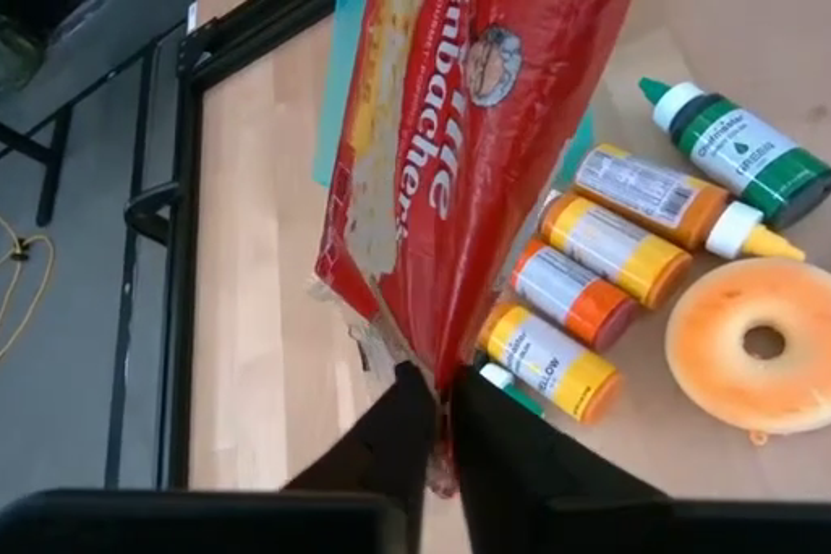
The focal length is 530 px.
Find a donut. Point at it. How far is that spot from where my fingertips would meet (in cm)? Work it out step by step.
Where the fingertips would meet: at (435, 388), depth ≈ 11.0 cm
Donut: at (783, 394), depth ≈ 23.2 cm
Ahead = object depth − fingertip depth = 23.2 − 11.0 = 12.2 cm
Right of the fingertips ≈ 16.7 cm
Down from the fingertips ≈ 2.5 cm
Straight-line distance = √(ahead² + right² + down²) = √(12.2² + 16.7² + 2.5²) = 20.8 cm
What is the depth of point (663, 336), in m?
0.292
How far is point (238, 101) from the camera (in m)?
0.572
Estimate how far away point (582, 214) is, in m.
0.301
